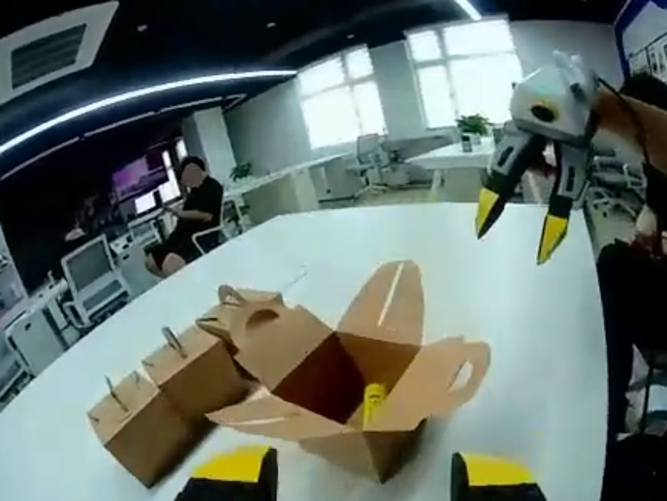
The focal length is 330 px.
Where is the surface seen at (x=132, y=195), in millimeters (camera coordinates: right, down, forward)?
(-1996, -625, 2782)

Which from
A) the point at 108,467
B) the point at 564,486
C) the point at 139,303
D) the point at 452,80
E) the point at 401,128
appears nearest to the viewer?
the point at 564,486

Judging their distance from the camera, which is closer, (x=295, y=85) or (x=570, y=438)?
(x=570, y=438)

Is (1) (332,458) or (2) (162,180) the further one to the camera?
(2) (162,180)

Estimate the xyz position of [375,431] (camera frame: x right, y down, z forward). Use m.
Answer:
(0.029, 0.128, 0.205)

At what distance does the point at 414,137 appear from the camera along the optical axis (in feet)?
15.246

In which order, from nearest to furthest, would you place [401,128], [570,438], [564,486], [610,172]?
[564,486] → [570,438] → [610,172] → [401,128]

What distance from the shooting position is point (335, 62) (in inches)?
188.54

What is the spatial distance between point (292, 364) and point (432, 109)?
4.863 meters

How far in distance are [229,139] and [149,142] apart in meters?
1.758

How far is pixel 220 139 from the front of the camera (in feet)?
19.744

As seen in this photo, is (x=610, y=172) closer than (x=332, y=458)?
No

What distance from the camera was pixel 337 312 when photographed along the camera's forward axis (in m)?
0.514

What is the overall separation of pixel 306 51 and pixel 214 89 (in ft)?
5.688

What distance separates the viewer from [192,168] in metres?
2.532

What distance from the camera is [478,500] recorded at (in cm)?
5.8

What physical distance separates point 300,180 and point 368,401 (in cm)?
429.1

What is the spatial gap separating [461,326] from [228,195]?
3.791 meters

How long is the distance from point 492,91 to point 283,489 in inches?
192.72

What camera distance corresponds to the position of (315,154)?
566.9 centimetres

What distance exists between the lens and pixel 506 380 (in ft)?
0.942

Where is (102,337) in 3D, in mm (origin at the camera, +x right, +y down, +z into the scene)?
(-654, 207, 717)

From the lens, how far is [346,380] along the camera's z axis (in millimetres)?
320
